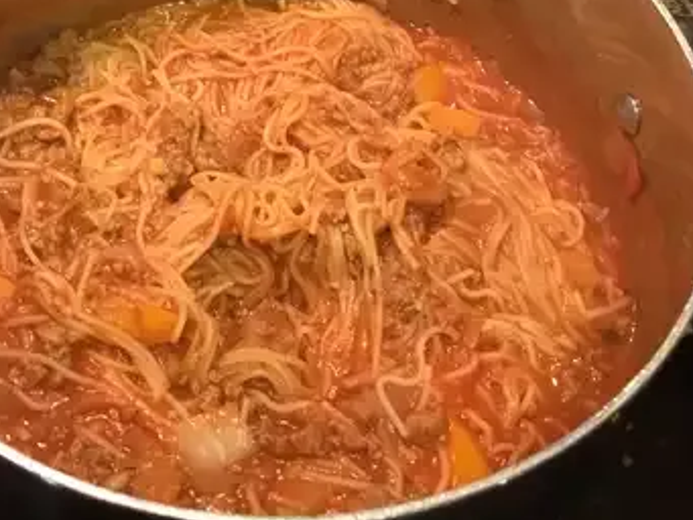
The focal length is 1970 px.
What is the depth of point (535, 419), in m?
0.59
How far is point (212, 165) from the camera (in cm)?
64.6
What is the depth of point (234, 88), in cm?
66.7
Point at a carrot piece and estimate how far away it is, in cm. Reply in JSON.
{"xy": [147, 321], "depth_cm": 59.5}
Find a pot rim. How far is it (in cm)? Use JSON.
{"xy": [181, 512], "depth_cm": 46.9}
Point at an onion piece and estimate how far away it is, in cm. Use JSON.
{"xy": [212, 447], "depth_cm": 56.9}
